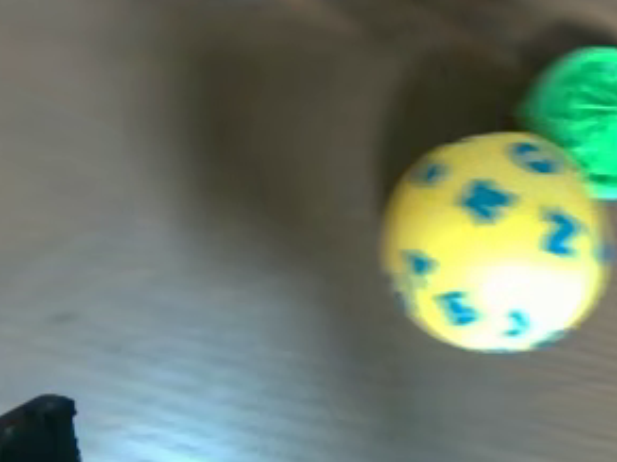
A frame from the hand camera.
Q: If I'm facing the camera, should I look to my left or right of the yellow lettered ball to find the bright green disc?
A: left
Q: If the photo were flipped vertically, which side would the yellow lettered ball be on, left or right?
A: right
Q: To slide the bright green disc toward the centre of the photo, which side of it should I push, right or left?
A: right
